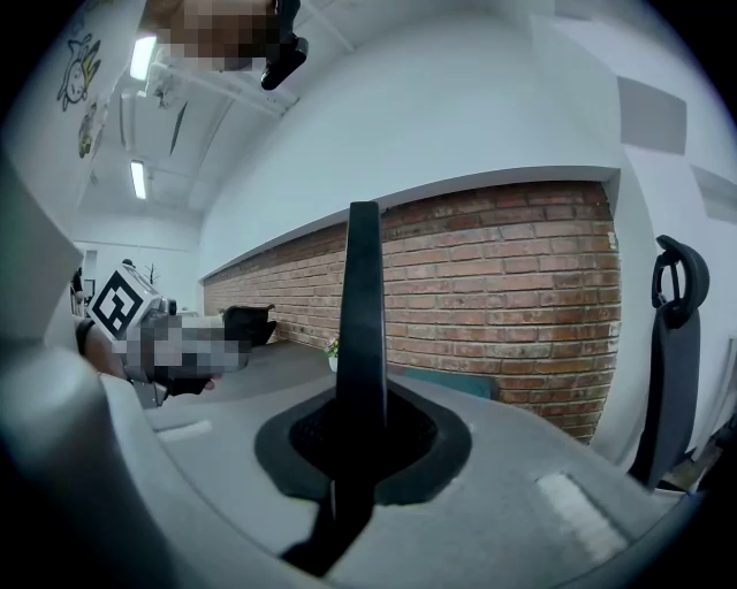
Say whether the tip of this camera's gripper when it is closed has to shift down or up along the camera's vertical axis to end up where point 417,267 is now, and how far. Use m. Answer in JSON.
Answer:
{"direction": "up", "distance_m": 0.137}

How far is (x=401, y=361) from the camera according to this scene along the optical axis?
2.268 feet

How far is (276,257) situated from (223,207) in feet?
5.377

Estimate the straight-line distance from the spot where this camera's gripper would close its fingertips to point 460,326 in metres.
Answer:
0.582

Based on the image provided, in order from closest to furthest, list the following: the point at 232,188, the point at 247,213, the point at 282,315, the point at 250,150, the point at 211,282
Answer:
1. the point at 282,315
2. the point at 247,213
3. the point at 250,150
4. the point at 232,188
5. the point at 211,282

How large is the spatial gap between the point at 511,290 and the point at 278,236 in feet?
3.887

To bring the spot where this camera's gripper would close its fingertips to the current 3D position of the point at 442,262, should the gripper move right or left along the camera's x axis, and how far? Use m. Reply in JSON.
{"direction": "right", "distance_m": 0.278}

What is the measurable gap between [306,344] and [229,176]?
267.4cm

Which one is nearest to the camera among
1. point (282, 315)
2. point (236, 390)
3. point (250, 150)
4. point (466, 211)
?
point (236, 390)

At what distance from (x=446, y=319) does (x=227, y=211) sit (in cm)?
254.5

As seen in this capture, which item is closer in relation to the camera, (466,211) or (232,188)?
(466,211)

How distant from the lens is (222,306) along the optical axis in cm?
208.4

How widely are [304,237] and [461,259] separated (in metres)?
0.889

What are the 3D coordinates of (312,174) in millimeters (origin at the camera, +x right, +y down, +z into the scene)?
(-305, -616, 815)

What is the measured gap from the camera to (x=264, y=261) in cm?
132.9

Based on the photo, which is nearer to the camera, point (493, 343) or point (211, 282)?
point (493, 343)

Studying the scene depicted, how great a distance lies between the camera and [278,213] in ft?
3.254

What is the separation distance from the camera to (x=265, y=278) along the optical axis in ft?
4.299

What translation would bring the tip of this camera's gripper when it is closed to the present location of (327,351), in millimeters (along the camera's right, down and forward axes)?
(-151, 184, 521)

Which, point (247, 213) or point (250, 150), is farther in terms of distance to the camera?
point (250, 150)

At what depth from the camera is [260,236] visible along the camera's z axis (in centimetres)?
111.5

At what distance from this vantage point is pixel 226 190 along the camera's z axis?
1.845 m

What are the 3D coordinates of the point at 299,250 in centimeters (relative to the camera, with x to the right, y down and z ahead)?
(-44.1, -24.6, 105.3)

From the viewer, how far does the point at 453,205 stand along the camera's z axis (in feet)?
1.923

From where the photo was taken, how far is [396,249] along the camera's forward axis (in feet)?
2.329

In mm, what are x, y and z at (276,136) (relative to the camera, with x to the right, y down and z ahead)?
(-791, -1309, 1103)

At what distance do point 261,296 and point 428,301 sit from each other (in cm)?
133.5
